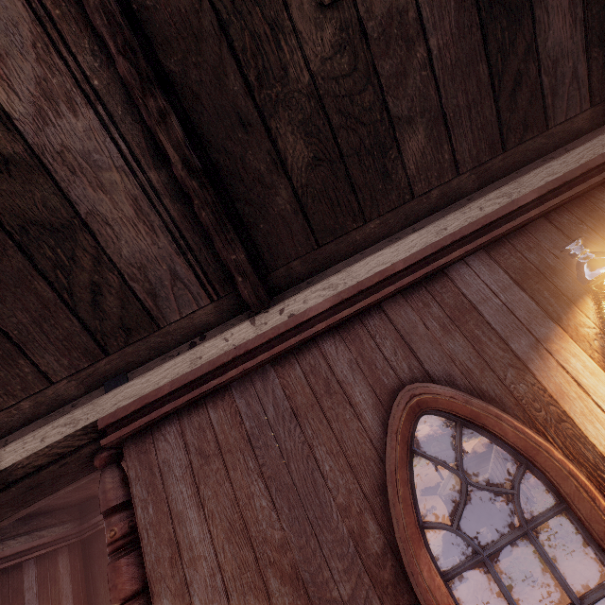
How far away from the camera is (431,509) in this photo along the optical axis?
42.2ft

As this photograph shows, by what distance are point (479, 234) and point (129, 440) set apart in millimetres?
3255

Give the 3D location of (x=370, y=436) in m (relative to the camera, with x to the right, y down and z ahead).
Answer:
(0.47, 0.92, 2.09)

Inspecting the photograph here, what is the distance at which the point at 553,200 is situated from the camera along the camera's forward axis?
2520mm

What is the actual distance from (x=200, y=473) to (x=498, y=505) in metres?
8.81

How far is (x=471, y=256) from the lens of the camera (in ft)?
8.29

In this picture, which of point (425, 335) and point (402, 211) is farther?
point (402, 211)

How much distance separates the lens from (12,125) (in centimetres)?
202

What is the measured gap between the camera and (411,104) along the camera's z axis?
253 centimetres

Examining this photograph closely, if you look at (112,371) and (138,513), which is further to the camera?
(112,371)

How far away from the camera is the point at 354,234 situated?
274cm

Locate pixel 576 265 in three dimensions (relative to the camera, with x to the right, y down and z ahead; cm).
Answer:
(214, -29, 236)

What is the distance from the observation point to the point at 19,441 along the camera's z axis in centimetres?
236

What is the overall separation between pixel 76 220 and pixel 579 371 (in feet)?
12.2

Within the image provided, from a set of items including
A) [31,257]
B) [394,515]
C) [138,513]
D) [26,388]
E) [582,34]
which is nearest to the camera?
[394,515]

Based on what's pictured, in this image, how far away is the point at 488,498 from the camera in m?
7.55

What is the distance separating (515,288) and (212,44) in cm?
287

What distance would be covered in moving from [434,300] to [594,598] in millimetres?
1861

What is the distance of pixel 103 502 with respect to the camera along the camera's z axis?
223 cm

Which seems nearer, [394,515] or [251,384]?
[394,515]

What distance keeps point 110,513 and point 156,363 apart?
3.62 ft

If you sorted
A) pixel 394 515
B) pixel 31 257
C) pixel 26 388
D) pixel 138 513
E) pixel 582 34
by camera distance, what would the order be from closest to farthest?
pixel 394 515 < pixel 138 513 < pixel 31 257 < pixel 26 388 < pixel 582 34

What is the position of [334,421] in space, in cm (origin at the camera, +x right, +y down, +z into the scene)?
(23, 85, 216)
